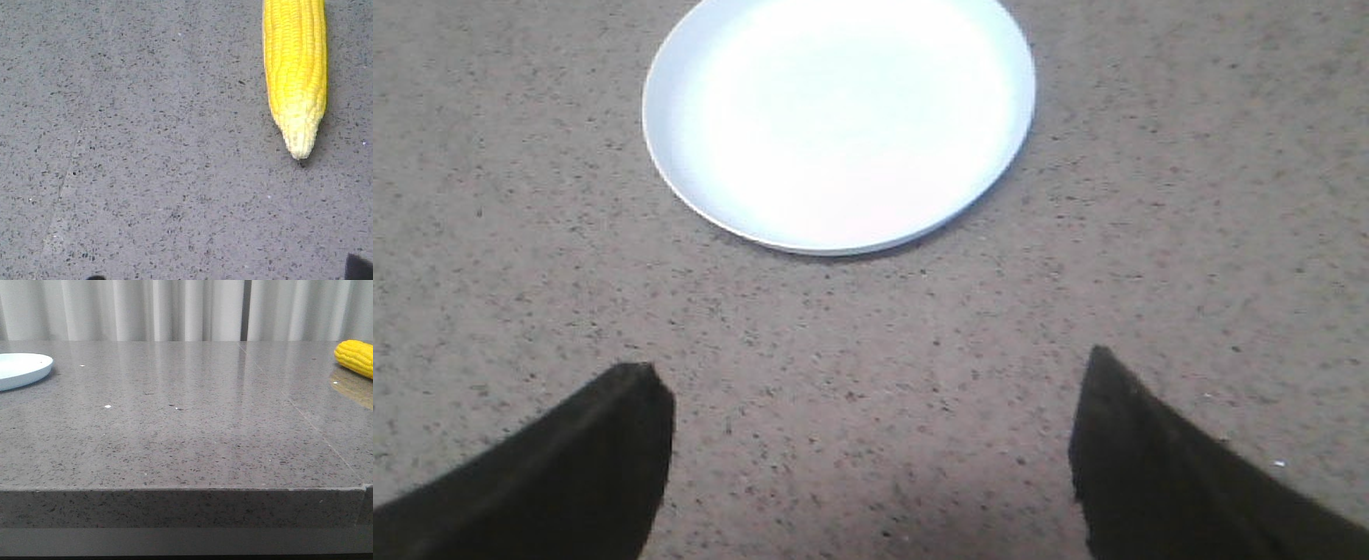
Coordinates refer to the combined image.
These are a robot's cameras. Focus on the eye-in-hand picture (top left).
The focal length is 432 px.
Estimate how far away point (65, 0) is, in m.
0.420
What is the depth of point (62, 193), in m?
0.309
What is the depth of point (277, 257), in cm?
28.4
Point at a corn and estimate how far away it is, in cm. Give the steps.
Pixel: (295, 58)
Endpoints: (265, 71), (327, 71)
Span in pixels = 327 - 265 = 62 px
True span ≈ 4.6 cm
Depth = focal length · true span / span in pixels = 432 · 4.6 / 62 = 32.1 cm
